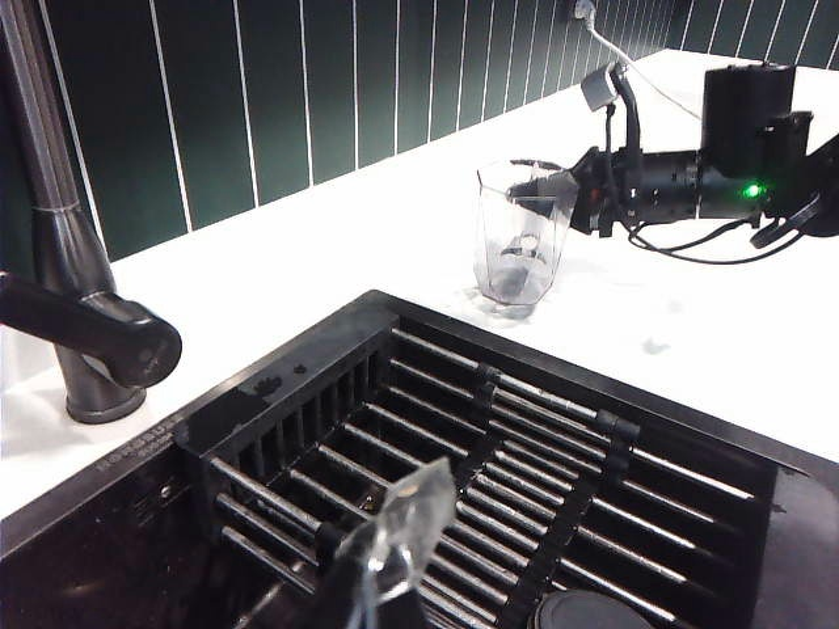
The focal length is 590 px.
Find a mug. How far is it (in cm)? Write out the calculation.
Pixel: (522, 233)
Endpoints: (523, 307), (527, 160)
Span in pixels = √((527 - 523)² + (307 - 160)²) = 147 px
Physical span ≈ 12.2 cm
Depth = focal length · physical span / span in pixels = 590 · 12.2 / 147 = 49.0 cm
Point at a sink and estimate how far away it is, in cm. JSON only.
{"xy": [262, 395], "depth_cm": 41.4}
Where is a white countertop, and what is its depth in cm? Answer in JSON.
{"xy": [393, 210], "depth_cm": 74.5}
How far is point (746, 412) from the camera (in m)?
0.443
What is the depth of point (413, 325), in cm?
51.4
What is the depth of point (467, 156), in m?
0.848
